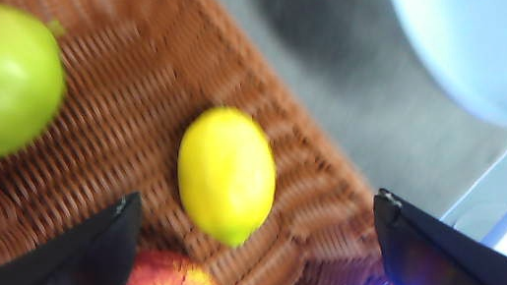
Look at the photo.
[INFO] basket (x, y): (154,75)
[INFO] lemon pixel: (227,172)
